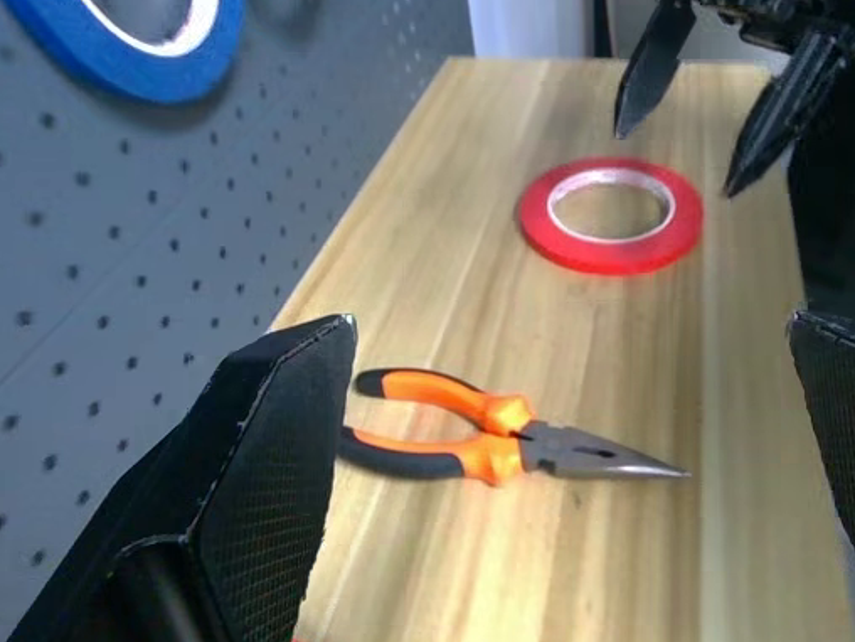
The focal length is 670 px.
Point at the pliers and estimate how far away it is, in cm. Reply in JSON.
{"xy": [517, 444], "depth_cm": 28.5}
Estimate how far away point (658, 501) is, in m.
0.271
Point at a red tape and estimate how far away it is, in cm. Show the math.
Location: (652, 250)
Endpoints: (518, 210), (700, 221)
Size in the image = sqrt((700 - 518)^2 + (221 - 210)^2) = 182 px
Physical size: about 11.1 cm
Depth = focal length * physical size / size in the image = 670 * 11.1 / 182 = 40.9 cm
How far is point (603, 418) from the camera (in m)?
0.303
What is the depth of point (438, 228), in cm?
41.5
